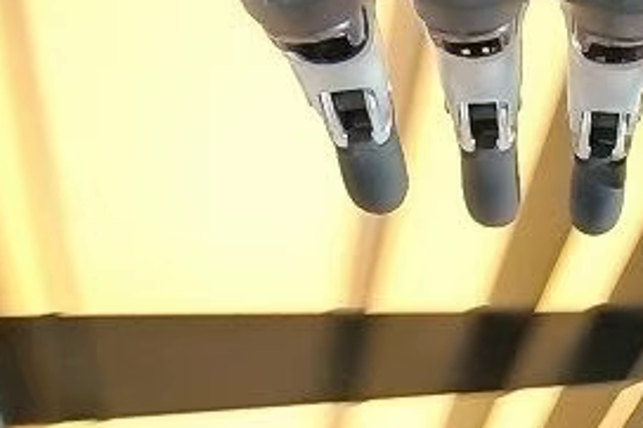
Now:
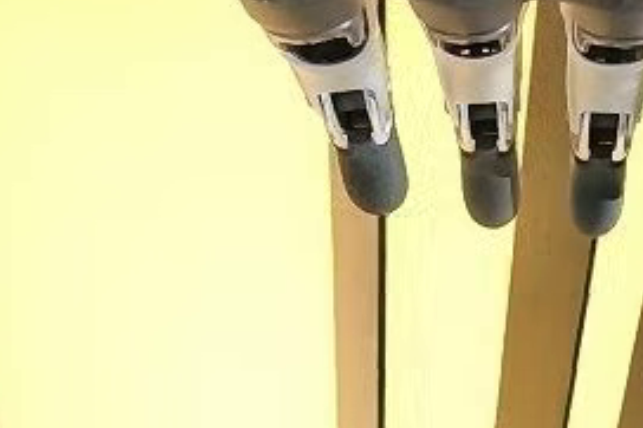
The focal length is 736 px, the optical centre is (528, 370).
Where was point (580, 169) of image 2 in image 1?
on the gripper
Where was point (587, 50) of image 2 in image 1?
on the gripper
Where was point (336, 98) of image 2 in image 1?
on the gripper
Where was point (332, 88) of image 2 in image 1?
on the gripper
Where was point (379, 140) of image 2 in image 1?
on the gripper
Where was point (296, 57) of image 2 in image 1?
on the gripper
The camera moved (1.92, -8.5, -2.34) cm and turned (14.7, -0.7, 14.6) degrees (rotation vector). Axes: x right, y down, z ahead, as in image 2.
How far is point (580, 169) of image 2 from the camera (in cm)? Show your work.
Same point in image 1: it moves with the camera, so can't triangulate
Estimated depth ≈ 17.9 cm
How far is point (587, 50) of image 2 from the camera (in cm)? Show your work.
Same point in image 1: it moves with the camera, so can't triangulate
Estimated depth ≈ 14.5 cm
